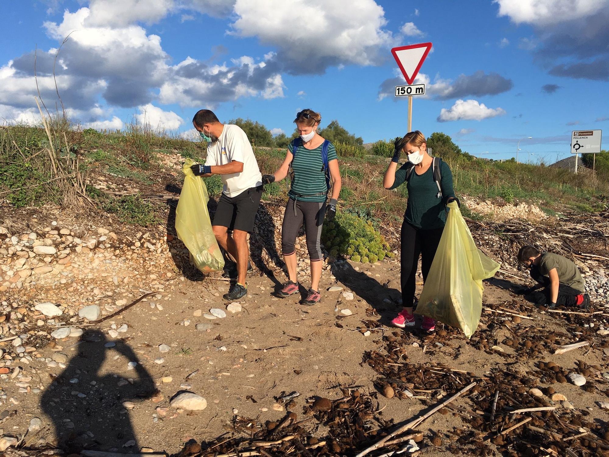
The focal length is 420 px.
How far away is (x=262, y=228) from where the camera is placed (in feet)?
19.1

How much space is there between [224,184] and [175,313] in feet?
4.46

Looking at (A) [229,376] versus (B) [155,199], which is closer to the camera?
(A) [229,376]

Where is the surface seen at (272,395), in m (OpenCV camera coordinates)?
(-0.22, 1.14, 2.92)

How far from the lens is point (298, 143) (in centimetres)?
423

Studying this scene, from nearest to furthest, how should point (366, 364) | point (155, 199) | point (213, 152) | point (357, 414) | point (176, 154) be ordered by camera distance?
1. point (357, 414)
2. point (366, 364)
3. point (213, 152)
4. point (155, 199)
5. point (176, 154)

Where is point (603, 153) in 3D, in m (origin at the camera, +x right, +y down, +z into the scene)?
(18.27, -4.61, 25.97)

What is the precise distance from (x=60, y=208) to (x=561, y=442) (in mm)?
4732

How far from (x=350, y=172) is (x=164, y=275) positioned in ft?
18.6

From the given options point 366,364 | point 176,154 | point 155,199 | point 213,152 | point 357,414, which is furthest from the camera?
point 176,154

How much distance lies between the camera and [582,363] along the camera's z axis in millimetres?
3438

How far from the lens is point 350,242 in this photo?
19.4ft

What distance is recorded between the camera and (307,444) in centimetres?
245

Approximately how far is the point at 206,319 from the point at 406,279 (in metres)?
1.92

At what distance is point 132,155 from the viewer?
6.27 metres

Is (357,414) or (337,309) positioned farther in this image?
(337,309)

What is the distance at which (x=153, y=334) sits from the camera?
3.61 meters

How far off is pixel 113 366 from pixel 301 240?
3341 mm

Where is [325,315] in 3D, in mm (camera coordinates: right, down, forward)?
(211, 878, 4305)

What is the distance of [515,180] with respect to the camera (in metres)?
12.7

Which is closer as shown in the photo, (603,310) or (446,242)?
(446,242)

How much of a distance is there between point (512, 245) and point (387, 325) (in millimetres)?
3782

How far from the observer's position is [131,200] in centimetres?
491
